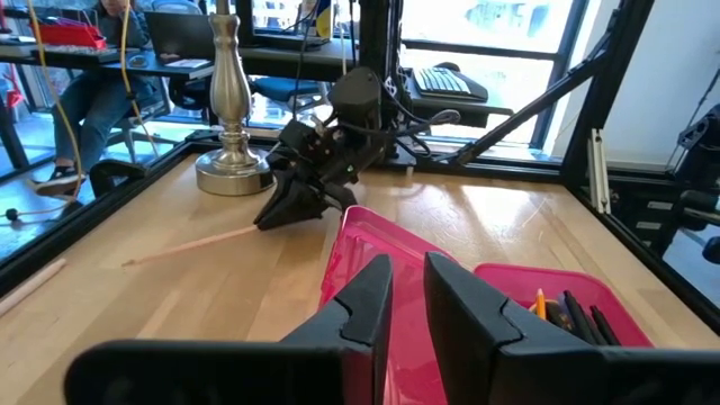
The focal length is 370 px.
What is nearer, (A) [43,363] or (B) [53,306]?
(A) [43,363]

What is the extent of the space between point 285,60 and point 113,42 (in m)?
2.23

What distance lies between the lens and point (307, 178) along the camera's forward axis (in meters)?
0.47

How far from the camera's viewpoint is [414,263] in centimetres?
36.1

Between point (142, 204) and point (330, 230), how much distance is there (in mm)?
279

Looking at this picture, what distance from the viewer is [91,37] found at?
2354mm

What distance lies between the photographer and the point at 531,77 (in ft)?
11.07

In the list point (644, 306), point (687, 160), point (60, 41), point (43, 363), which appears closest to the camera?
point (43, 363)

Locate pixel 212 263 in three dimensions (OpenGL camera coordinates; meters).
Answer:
(-0.174, -0.066, -0.419)

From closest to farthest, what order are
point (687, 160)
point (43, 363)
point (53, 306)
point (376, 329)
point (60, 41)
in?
point (376, 329)
point (43, 363)
point (53, 306)
point (687, 160)
point (60, 41)

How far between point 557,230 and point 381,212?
26.8cm

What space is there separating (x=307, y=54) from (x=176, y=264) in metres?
0.83

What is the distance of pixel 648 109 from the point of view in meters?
2.64

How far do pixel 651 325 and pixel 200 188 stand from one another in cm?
62.0

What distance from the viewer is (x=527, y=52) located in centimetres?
326.8

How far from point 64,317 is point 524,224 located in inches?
22.59

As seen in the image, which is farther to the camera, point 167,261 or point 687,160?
point 687,160

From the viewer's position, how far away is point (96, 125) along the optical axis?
7.099 ft

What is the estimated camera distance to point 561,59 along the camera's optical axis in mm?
3251

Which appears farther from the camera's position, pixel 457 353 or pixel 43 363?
pixel 43 363

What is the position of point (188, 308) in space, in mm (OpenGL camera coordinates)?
(-171, -100, -355)

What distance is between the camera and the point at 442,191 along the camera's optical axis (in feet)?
2.09

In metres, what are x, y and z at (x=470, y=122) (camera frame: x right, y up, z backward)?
(0.284, 0.224, -0.961)
